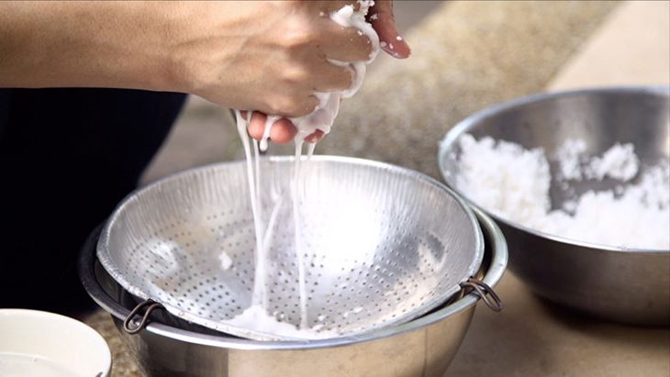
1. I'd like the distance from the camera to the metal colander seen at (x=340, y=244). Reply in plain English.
The range from the camera to the metal colander seen at (x=340, y=244) is 1048 millimeters.
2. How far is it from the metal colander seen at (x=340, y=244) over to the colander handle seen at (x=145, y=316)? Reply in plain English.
A string stretched from the metal colander seen at (x=340, y=244) to the colander handle seen at (x=145, y=316) would measure 230 millimeters.
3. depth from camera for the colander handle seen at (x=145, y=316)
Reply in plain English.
The colander handle seen at (x=145, y=316) is at a depth of 856 millimeters.
